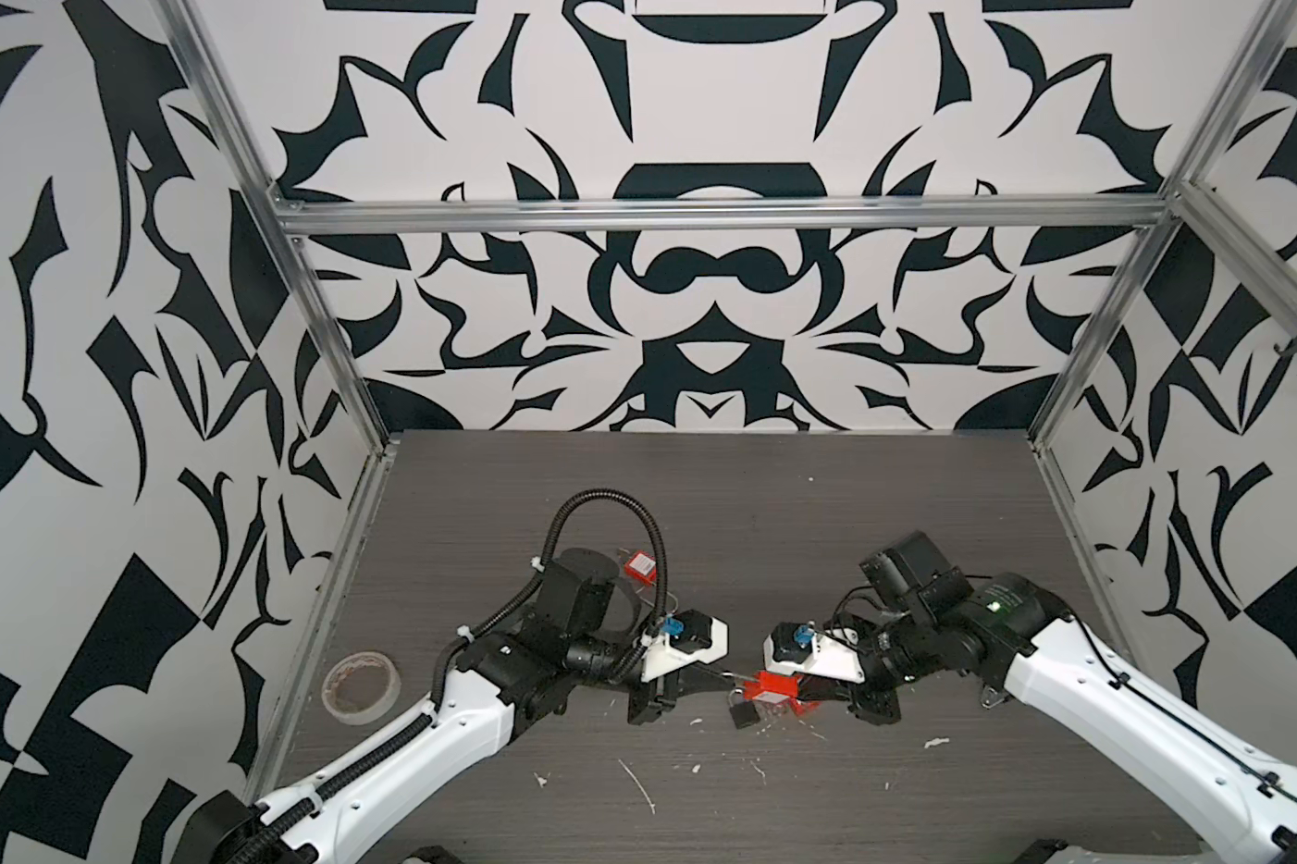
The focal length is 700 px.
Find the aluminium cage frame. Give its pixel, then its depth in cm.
(1167, 206), 93.9 cm
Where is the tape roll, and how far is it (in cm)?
(393, 682), 92.7 cm
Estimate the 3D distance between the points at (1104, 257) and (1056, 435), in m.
0.34
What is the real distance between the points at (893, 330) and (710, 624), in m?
0.72
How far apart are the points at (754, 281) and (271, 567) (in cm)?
80.7
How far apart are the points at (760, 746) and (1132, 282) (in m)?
0.86
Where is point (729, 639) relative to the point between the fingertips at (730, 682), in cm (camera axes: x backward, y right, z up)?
8.9, -0.7, 6.1
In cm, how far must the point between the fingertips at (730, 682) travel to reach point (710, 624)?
12.4
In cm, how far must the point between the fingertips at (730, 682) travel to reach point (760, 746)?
21.0
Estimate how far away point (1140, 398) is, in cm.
104.1
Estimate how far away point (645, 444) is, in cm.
126.8
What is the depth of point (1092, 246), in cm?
102.2
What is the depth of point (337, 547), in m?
1.16
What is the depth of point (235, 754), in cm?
88.5
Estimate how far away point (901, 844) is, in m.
0.82
